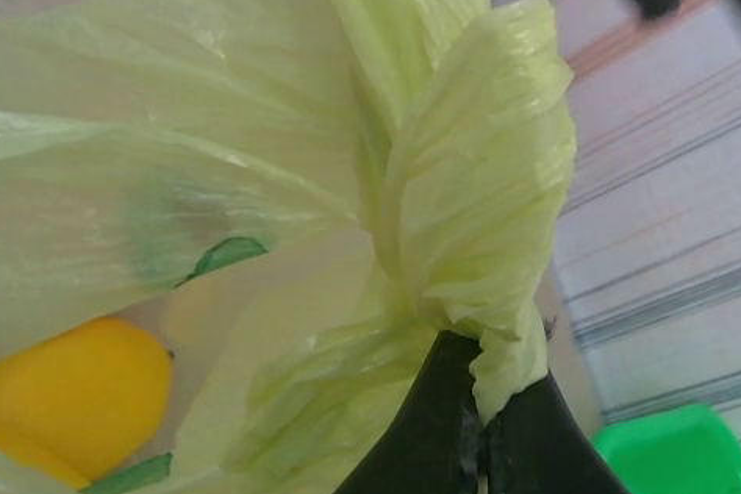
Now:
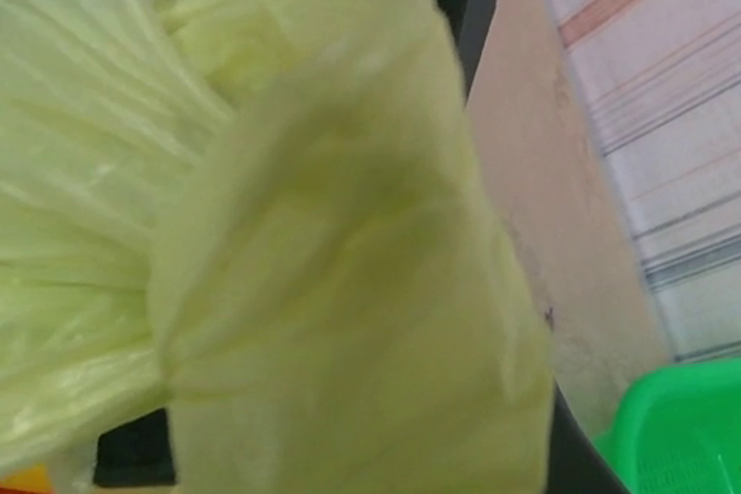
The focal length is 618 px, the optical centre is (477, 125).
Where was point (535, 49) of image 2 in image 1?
hidden
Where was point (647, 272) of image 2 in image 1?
[577, 333]
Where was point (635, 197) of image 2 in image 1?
[566, 264]
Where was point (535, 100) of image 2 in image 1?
hidden
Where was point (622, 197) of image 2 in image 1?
[554, 264]
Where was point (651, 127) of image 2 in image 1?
[580, 201]
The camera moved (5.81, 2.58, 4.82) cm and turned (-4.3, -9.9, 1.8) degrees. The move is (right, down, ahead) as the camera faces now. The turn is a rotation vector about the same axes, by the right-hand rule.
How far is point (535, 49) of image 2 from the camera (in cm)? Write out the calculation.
Same point in image 1: hidden, so can't triangulate
Depth by eye ≈ 59.7 cm
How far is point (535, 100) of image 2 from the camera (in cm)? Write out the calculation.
Same point in image 1: hidden, so can't triangulate
Depth by eye ≈ 55.5 cm
